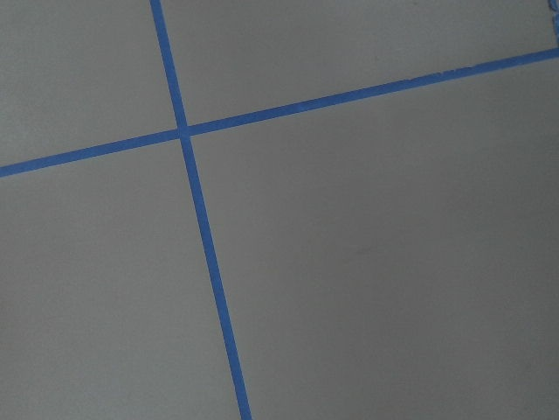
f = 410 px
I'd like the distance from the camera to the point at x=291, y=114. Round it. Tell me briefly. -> Roughly 0.41 m.
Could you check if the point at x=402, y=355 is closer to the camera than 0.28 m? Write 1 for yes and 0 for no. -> 0
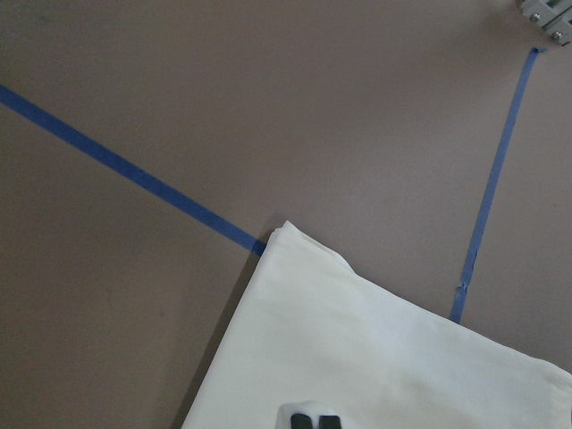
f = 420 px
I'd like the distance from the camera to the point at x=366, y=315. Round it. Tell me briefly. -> Roughly 0.30 m.
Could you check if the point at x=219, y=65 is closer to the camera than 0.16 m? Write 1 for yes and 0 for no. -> 0
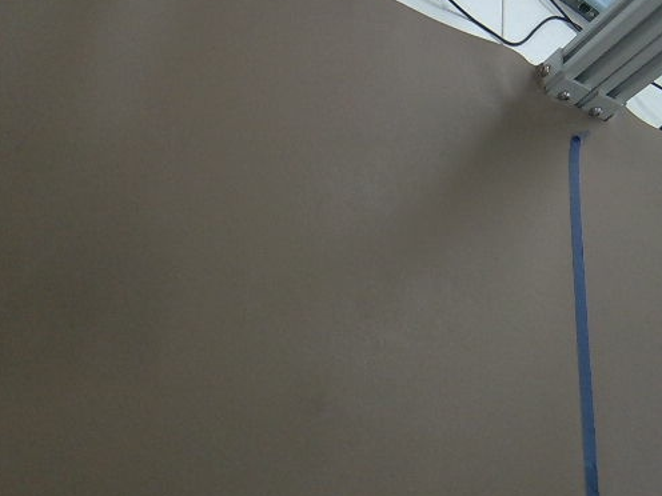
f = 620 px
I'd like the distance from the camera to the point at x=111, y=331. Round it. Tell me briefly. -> Roughly 0.29 m.
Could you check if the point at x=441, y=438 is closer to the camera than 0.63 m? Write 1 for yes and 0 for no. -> 1
